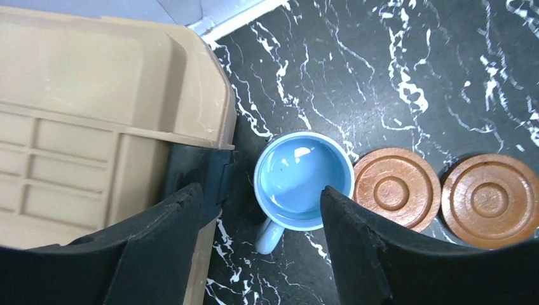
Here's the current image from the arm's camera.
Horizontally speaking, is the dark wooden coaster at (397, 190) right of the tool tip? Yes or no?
yes
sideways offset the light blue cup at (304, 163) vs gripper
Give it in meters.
The lateral move that lines the hand up with the light blue cup at (304, 163) is 0.042 meters right.
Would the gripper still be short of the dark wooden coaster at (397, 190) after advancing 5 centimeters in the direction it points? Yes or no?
yes
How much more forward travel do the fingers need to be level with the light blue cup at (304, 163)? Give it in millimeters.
The remaining forward travel before the fingers are even with the light blue cup at (304, 163) is 88 millimeters.
